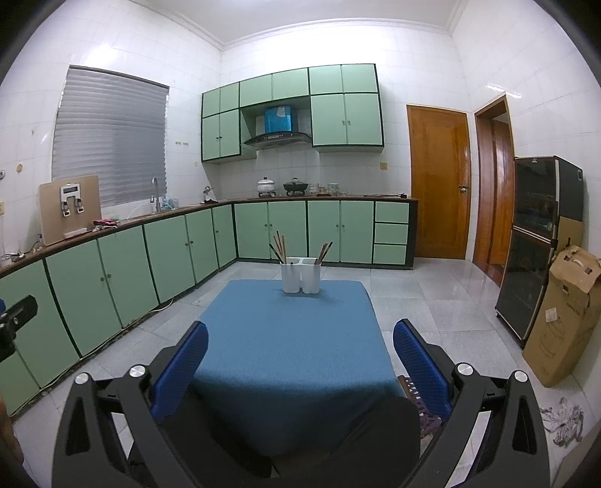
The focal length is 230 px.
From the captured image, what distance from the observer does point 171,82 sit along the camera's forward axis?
6.263 feet

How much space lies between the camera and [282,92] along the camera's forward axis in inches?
88.37

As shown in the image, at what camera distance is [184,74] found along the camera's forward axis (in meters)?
2.06

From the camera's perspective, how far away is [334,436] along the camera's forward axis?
449 millimetres

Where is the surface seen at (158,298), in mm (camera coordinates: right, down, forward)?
(-1199, 364, 1662)

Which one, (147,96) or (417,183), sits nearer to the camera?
(147,96)

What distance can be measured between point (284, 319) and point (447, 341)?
1162 millimetres

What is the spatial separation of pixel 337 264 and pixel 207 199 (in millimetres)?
1902

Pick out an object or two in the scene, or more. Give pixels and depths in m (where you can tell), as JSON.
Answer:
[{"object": "blue worktop", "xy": [289, 338], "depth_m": 0.617}, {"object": "white utensil holder", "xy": [305, 274], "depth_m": 0.861}, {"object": "sticks", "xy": [280, 242]}]

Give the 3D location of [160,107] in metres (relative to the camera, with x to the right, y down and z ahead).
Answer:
(-1.628, -1.721, 1.888)

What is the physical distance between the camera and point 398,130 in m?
2.43

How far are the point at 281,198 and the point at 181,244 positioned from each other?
1.25 m

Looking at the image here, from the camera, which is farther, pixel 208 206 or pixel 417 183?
pixel 417 183

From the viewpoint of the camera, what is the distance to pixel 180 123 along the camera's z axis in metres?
2.27

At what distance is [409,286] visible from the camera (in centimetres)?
201.1

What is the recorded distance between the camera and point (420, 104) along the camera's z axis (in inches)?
87.36

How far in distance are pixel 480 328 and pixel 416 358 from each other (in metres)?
1.76

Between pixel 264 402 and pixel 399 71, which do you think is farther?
pixel 399 71
